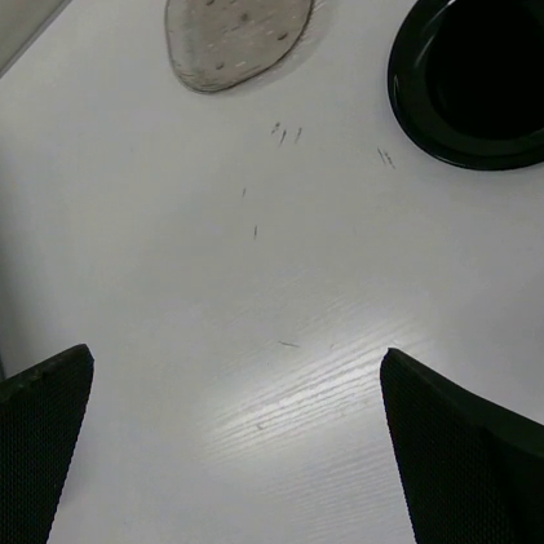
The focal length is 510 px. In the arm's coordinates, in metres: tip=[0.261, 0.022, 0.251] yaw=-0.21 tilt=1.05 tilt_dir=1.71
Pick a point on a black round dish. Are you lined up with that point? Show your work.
Black round dish: pixel (521, 71)
Spot straight below the gripper: (420, 347)
Gap right in the picture ≈ 0.070 m
Gap up in the picture ≈ 0.179 m
Picture right, in the arm's axes = (cos(yaw), sin(yaw)) = (cos(-0.21), sin(-0.21)) = (0.978, -0.208)
Picture up, in the arm's axes = (-sin(yaw), cos(yaw)) = (0.208, 0.978)
Move = gap right × picture right + gap up × picture up = 0.070 × (0.978, -0.208) + 0.179 × (0.208, 0.978) = (0.106, 0.161) m
Target = tip + move = (0.261, 0.022) + (0.106, 0.161) = (0.367, 0.183) m
Distance to move = √(0.106² + 0.161²) = 0.193 m
Lined up (within 0.02 m)? 0.193 ≥ 0.02, so no
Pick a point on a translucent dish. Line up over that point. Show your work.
Translucent dish: pixel (240, 26)
Spot straight below the gripper: (420, 347)
Gap right in the picture ≈ -0.145 m
Gap up in the picture ≈ 0.278 m
Picture right, in the arm's axes = (cos(yaw), sin(yaw)) = (cos(-0.21), sin(-0.21)) = (0.978, -0.208)
Picture up, in the arm's axes = (-sin(yaw), cos(yaw)) = (0.208, 0.978)
Move = gap right × picture right + gap up × picture up = -0.145 × (0.978, -0.208) + 0.278 × (0.208, 0.978) = (-0.084, 0.302) m
Target = tip + move = (0.261, 0.022) + (-0.084, 0.302) = (0.177, 0.324) m
Distance to move = √((-0.084)² + 0.302²) = 0.313 m
Lined up to begin with (within 0.02 m)? 0.313 ≥ 0.02, so no
